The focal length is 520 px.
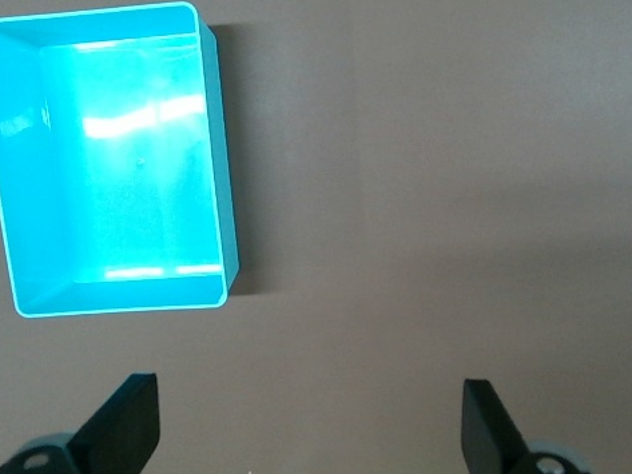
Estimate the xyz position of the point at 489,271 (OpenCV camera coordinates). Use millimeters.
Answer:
(219, 43, 643)

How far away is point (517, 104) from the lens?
60.3cm

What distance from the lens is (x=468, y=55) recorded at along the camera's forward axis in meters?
0.597

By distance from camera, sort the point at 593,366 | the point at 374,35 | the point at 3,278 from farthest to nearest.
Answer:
1. the point at 3,278
2. the point at 593,366
3. the point at 374,35

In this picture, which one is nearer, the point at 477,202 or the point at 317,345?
the point at 477,202

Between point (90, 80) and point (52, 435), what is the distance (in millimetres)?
479

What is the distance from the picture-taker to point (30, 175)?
62.5 centimetres

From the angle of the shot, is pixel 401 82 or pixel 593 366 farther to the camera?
pixel 593 366

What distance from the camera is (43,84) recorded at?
643mm

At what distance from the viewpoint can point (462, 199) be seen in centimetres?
62.9

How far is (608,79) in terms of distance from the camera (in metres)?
0.588

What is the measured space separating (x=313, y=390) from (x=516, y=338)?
272mm

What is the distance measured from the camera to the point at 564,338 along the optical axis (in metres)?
0.650

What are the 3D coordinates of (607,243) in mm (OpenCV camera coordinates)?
(363, 8, 624)

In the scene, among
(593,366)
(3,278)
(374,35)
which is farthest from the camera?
(3,278)

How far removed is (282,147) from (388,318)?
9.99 inches

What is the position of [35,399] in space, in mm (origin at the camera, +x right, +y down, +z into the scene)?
(-377, 219, 726)

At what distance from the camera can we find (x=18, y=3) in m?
0.630

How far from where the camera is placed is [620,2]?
22.50 inches

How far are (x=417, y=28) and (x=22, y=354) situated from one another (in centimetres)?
66.2

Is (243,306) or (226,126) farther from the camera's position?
(243,306)

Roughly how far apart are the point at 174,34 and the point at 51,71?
0.162 m

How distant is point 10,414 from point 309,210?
0.498 m
